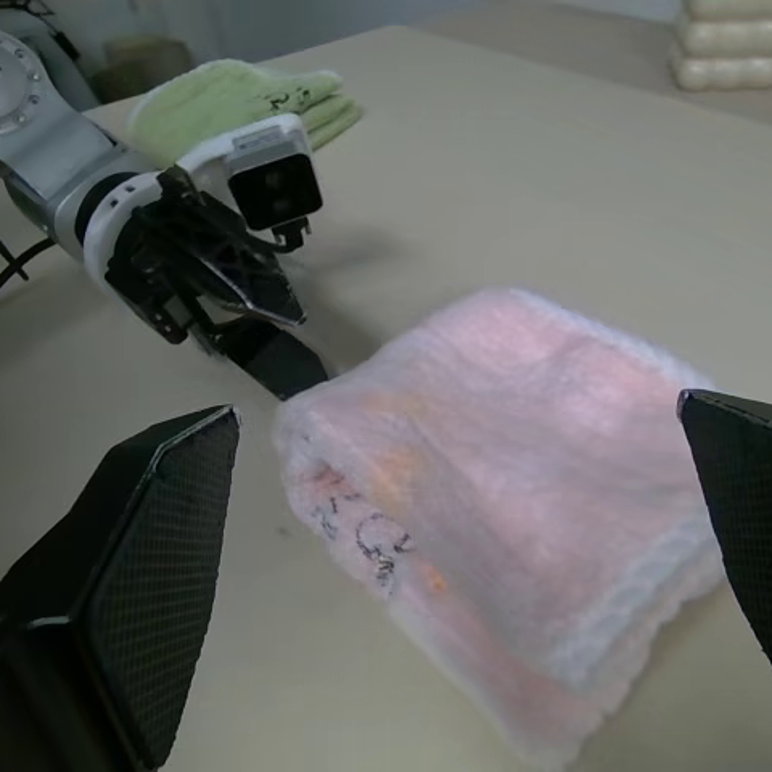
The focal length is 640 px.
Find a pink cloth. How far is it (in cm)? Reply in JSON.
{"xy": [494, 473], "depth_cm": 21.5}
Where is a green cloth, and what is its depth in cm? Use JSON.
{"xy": [225, 95], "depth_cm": 53.6}
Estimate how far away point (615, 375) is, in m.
0.247
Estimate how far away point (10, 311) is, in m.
0.378
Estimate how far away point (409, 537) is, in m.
0.220
